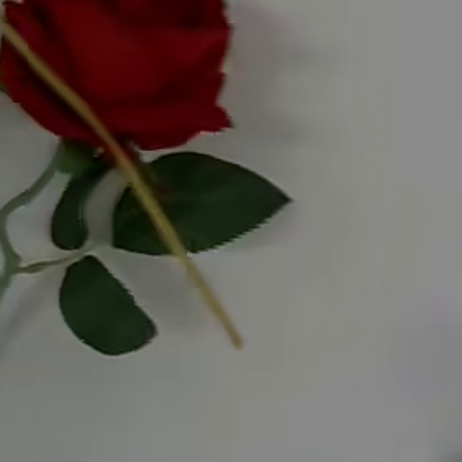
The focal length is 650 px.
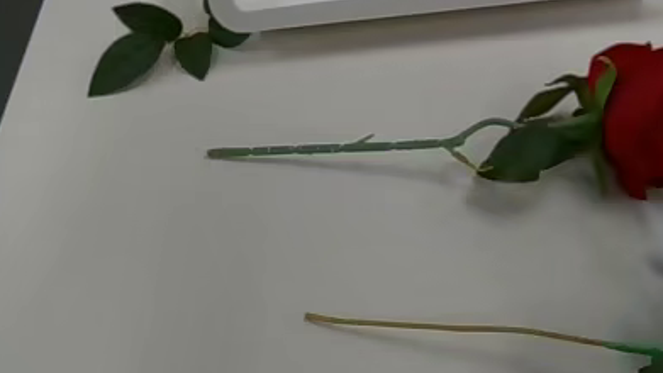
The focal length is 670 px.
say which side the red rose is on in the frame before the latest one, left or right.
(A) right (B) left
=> B
